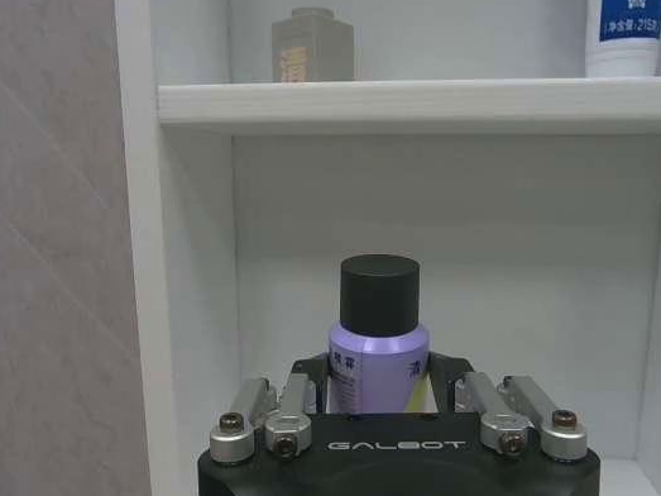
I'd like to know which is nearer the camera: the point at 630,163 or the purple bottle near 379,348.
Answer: purple bottle near 379,348
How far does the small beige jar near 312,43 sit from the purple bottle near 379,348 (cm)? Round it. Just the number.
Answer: 16
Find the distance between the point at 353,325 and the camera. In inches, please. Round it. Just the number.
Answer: 8
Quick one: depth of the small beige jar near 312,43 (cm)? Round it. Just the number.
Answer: 25
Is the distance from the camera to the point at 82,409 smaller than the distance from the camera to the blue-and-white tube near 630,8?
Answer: No
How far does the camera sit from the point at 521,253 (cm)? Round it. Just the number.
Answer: 31
